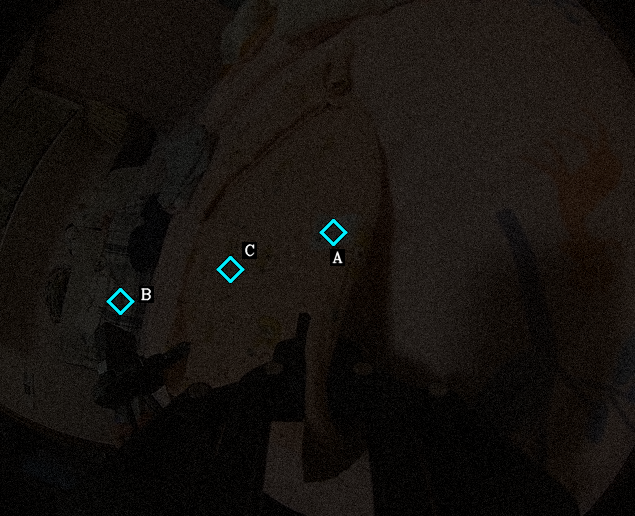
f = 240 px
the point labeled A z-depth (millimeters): 148
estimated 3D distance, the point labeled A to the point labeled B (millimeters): 1004
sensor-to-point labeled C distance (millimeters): 251
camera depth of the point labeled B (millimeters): 725
